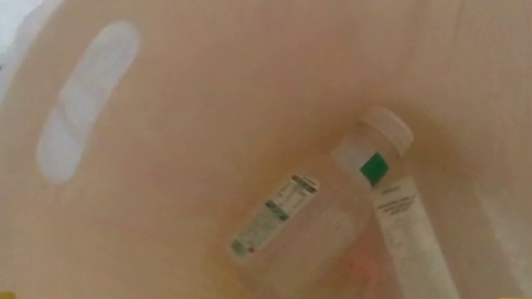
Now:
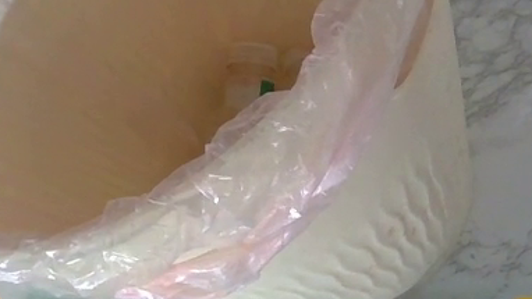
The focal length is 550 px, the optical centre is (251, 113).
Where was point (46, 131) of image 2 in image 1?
[131, 230]
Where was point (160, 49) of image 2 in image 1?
[245, 128]
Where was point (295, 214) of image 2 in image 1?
out of view
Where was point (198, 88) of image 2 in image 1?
[272, 164]
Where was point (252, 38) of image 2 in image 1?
[337, 120]
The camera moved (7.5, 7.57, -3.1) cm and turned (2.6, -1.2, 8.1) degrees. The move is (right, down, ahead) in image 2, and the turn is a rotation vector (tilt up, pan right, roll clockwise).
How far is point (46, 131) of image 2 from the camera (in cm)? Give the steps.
In image 1: (131, 230)
Lens distortion: small
With the camera's turn undone = (131, 230) rotated by (-2.6, 1.2, -8.1) degrees = (161, 271)
Shift in y = 271 - 131 = 140 px
Pixels from centre = 271 - 113 = 158 px
Depth = (focal length × move down - pixels from centre × move ahead) / shift = (550 × 7.57 - 158 × (-3.1)) / 140 = (4163.5 - (-489.8)) / 140 = 4653.3 / 140 = 33.2 cm
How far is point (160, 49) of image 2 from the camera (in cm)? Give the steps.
In image 1: (245, 128)
Lens distortion: small
With the camera's turn undone = (245, 128) rotated by (-2.6, 1.2, -8.1) degrees = (260, 153)
Shift in y = 153 - 49 = 104 px
Pixels from centre = 153 - 113 = 40 px
Depth = (focal length × move down - pixels from centre × move ahead) / shift = (550 × 7.57 - 40 × (-3.1)) / 104 = (4163.5 - (-124)) / 104 = 4287.5 / 104 = 41.2 cm
